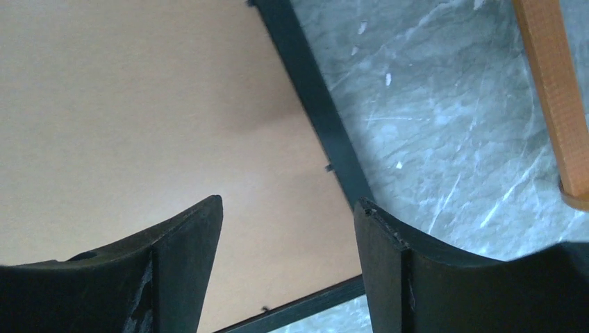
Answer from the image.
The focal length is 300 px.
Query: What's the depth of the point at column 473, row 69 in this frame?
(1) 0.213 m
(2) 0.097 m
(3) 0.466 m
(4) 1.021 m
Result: 1
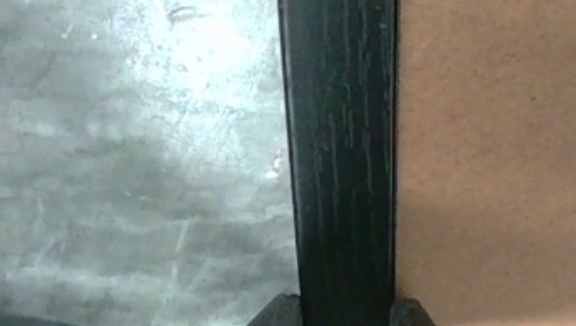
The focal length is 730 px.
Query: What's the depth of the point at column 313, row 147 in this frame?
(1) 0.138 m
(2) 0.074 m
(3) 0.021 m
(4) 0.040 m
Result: 1
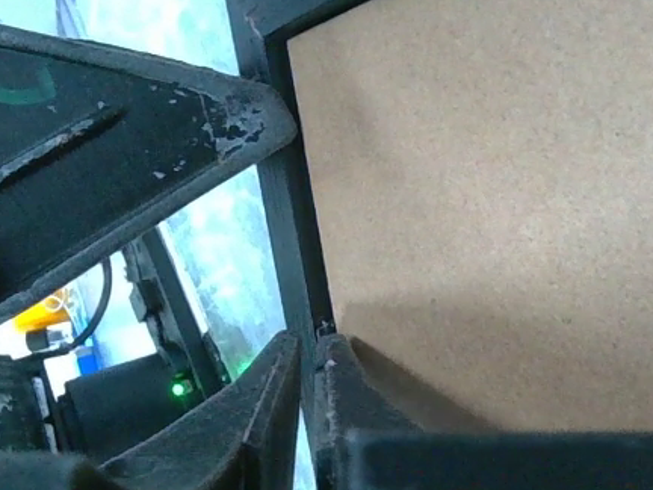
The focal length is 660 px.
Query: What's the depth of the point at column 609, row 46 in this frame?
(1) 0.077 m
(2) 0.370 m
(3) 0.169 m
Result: 1
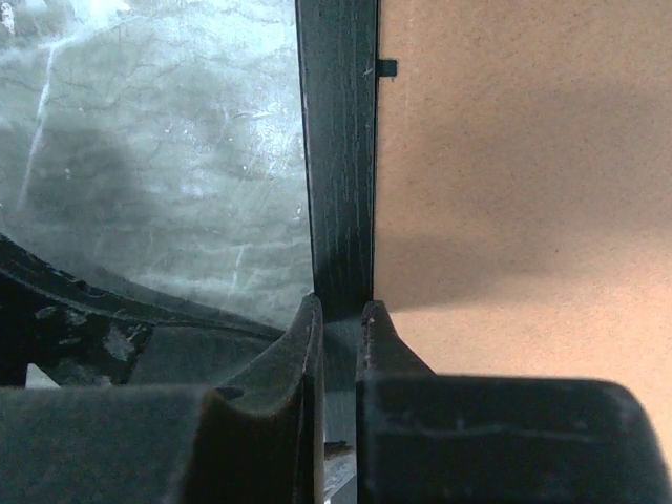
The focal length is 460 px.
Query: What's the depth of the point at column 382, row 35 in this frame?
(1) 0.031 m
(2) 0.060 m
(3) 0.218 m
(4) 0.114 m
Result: 4
